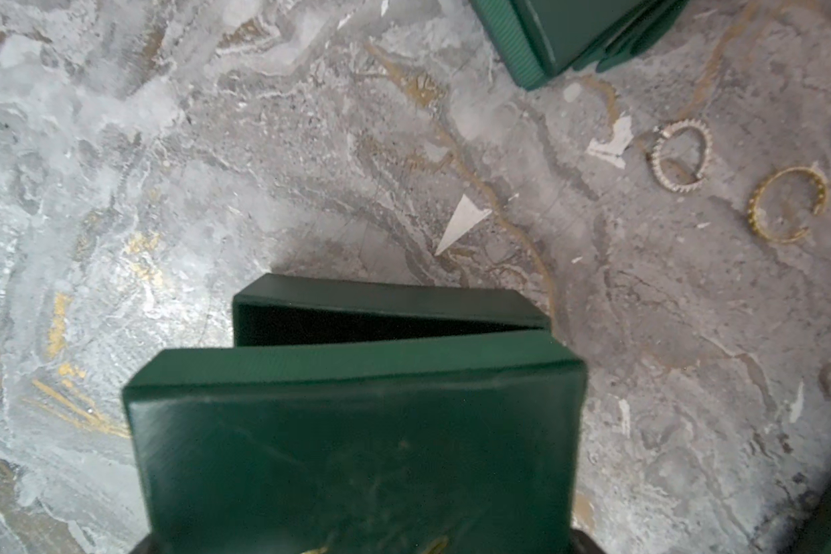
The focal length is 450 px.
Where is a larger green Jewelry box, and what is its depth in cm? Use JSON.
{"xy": [357, 469], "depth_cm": 8.0}
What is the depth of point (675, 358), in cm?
14.7
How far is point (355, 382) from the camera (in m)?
0.078
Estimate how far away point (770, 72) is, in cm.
12.8
